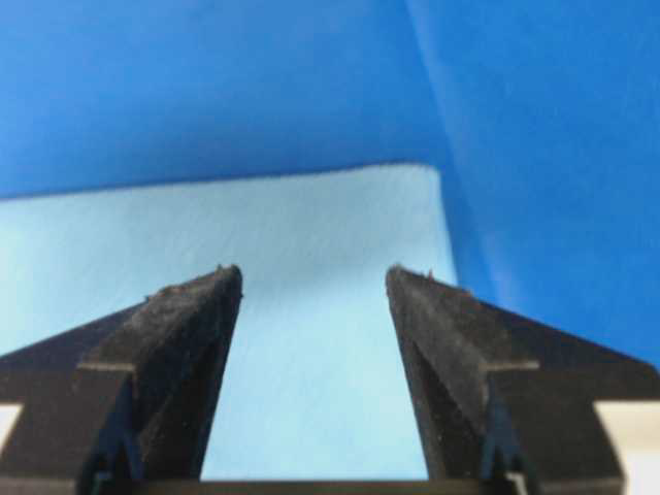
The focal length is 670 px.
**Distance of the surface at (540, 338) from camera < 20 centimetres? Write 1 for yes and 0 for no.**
1

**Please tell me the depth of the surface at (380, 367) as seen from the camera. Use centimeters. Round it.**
Around 29 centimetres.

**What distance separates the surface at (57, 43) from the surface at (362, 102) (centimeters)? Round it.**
Around 15 centimetres.

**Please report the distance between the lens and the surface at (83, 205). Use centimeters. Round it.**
Around 30 centimetres.

